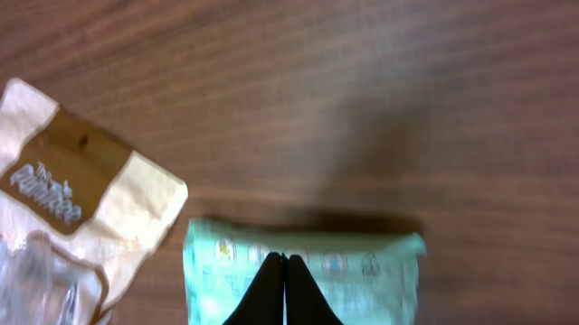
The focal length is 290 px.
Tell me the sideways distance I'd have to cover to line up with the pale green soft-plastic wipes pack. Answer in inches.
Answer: Looks like 1.4 inches to the right.
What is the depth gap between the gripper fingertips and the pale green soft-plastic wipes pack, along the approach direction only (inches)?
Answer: Around 1.4 inches forward.
